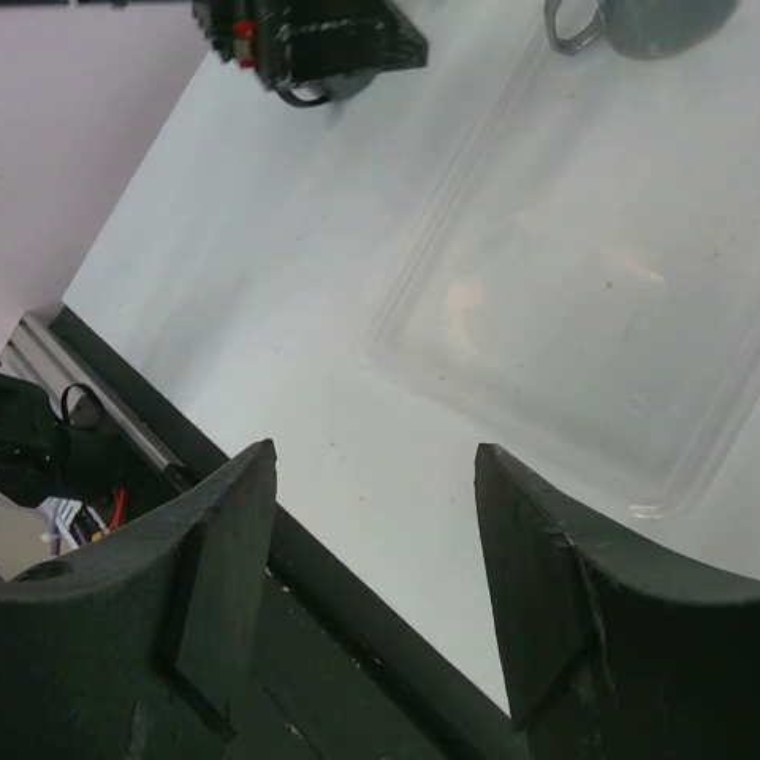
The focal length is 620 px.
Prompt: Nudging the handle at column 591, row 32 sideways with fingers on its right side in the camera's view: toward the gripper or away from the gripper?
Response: toward the gripper

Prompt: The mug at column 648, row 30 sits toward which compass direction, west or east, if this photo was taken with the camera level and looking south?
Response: west

